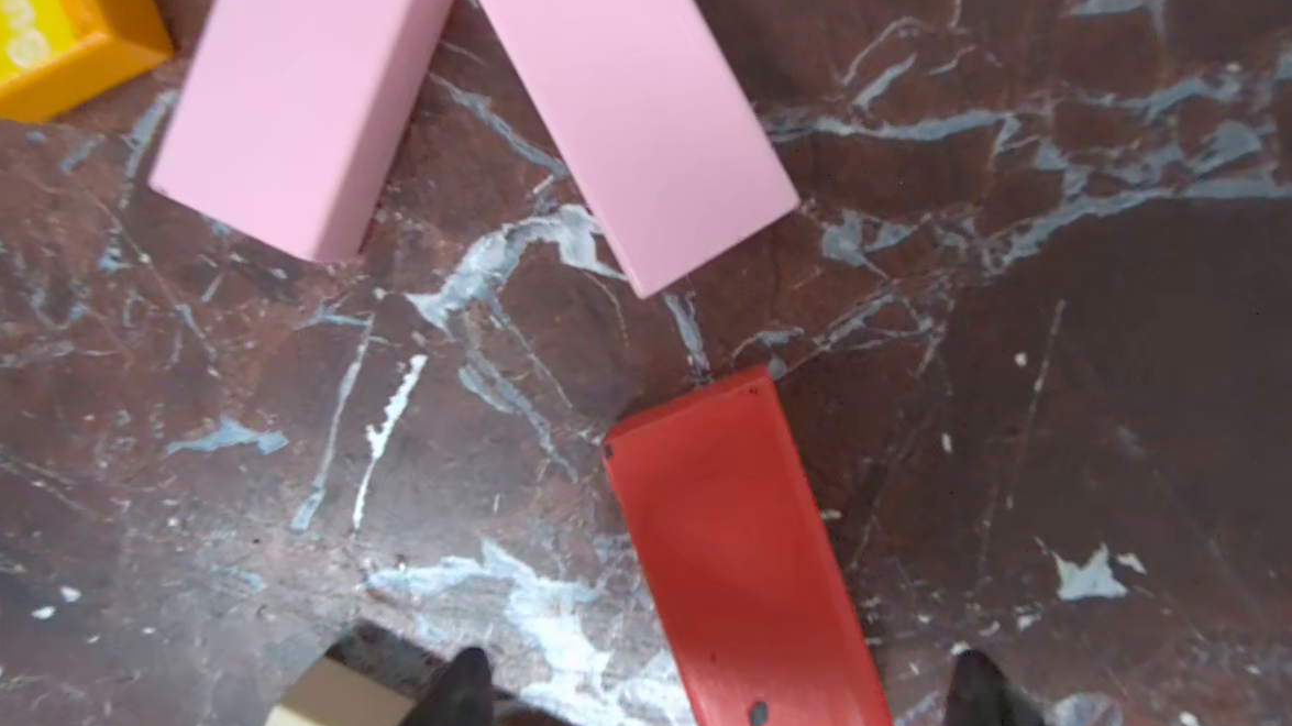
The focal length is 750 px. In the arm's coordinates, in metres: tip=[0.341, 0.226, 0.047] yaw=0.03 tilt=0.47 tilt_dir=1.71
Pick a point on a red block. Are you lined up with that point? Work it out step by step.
Red block: pixel (746, 574)
Spot straight below the gripper: (712, 597)
Gap right in the image ≈ 0.005 m
Gap up in the image ≈ 0.003 m
Image right, in the arm's axes = (cos(yaw), sin(yaw)) = (cos(0.03), sin(0.03)) = (1.000, 0.030)
Image up, in the arm's axes = (-sin(yaw), cos(yaw)) = (-0.030, 1.000)
Move = gap right × image right + gap up × image up = 0.005 × (1.000, 0.030) + 0.003 × (-0.030, 1.000) = (0.005, 0.003) m
Target = tip + move = (0.341, 0.226) + (0.005, 0.003) = (0.346, 0.229) m
Distance to move = √(0.005² + 0.003²) = 0.006 m
Lined up (within 0.02 m)? 0.006 < 0.02, so yes
